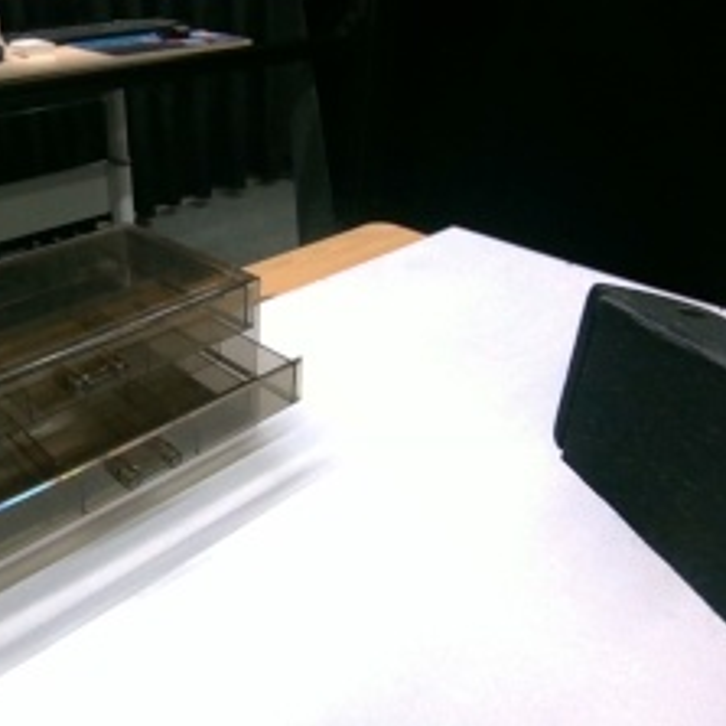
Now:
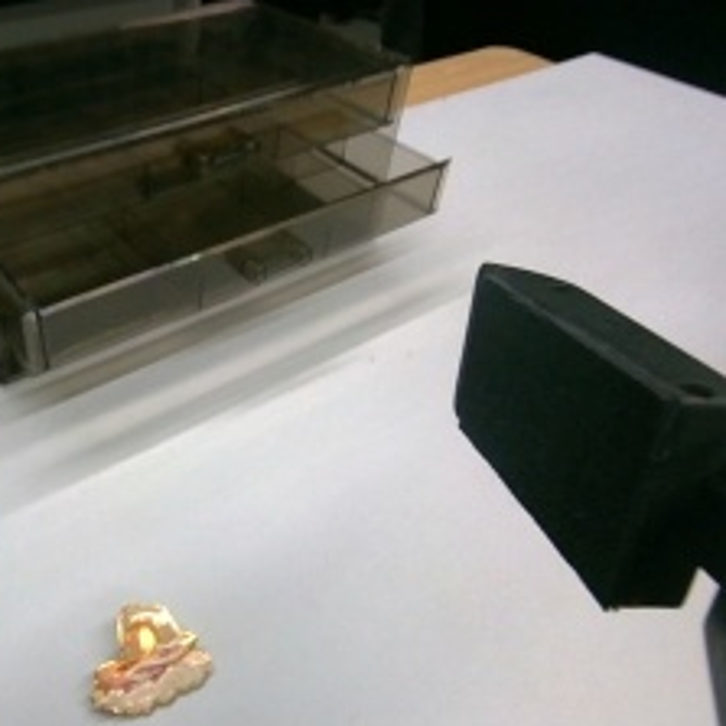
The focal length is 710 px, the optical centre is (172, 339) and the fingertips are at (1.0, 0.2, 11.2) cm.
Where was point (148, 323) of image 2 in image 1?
[38, 532]
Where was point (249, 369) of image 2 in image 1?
[139, 562]
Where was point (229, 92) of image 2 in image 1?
[105, 317]
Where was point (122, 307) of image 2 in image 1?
[11, 521]
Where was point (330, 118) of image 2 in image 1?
[207, 323]
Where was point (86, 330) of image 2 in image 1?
out of view
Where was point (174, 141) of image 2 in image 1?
[52, 369]
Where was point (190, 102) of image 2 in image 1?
[76, 326]
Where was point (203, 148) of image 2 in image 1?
[77, 373]
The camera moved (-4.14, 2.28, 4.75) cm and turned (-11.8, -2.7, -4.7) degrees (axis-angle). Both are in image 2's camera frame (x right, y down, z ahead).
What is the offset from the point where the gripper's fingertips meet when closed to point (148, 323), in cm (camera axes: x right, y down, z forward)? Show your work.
In image 1: (38, 532)
Lens distortion: small
Without the rotation = (38, 532) rotated by (11.8, 2.7, 4.7) degrees = (67, 371)
Shift in x = 67 - 148 = -81 px
Pixels from centre = 67 - 172 = -105 px
Depth = (focal length · move right - pixels from centre · move ahead) / shift = (710 · (-4.14) - (-105) · 4.75) / (-81) = (-2939.4 - (-498.75)) / (-81) = -2440.65 / (-81) = 30.1 cm
Right of the camera = (x - centre x) · depth / focal length = (148 - 172) · 30.1 / 710 = -1.0 cm
Down from the camera = (y - centre y) · depth / focal length = (323 - 339) · 30.1 / 710 = -0.7 cm
Offset = (right, down, depth) - fingertips = (-1.0, -0.7, 30.1) - (1.0, 0.2, 11.2) = (-2.0, -0.9, 18.9) cm
Between the fingers? no
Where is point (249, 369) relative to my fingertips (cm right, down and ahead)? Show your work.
In image 1: (139, 562)
Lens distortion: small
Without the rotation = (139, 562) rotated by (11.8, 2.7, 4.7) degrees = (162, 407)
Shift in x = 162 - 249 = -87 px
Pixels from centre = 162 - 172 = -10 px
Depth = (focal length · move right - pixels from centre · move ahead) / shift = (710 · (-4.14) - (-10) · 4.75) / (-87) = (-2939.4 - (-47.5)) / (-87) = -2891.9 / (-87) = 33.2 cm
Right of the camera = (x - centre x) · depth / focal length = (249 - 172) · 33.2 / 710 = 3.6 cm
Down from the camera = (y - centre y) · depth / focal length = (369 - 339) · 33.2 / 710 = 1.4 cm
Offset = (right, down, depth) - fingertips = (3.6, 1.4, 33.2) - (1.0, 0.2, 11.2) = (2.6, 1.2, 22.0) cm
Between the fingers? no
